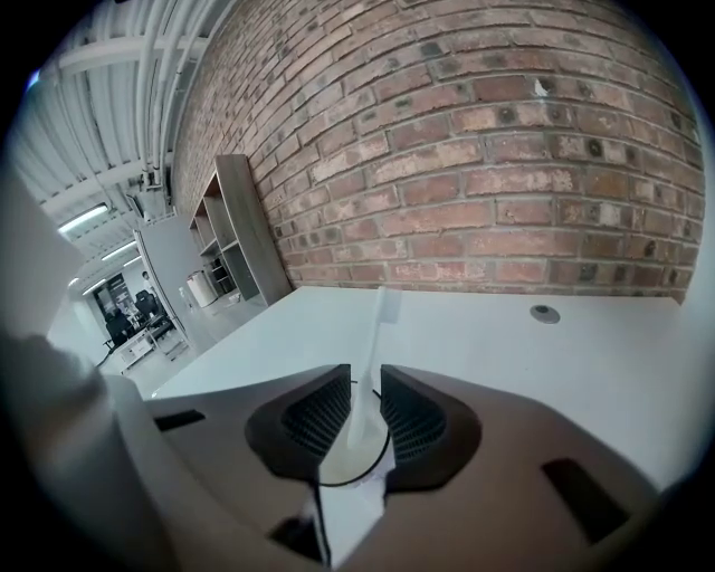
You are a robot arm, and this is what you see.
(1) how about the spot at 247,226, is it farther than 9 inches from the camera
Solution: Yep
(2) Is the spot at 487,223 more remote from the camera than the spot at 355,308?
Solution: Nope
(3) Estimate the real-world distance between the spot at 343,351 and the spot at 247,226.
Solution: 21.5 inches
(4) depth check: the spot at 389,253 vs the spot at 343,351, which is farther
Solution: The spot at 389,253
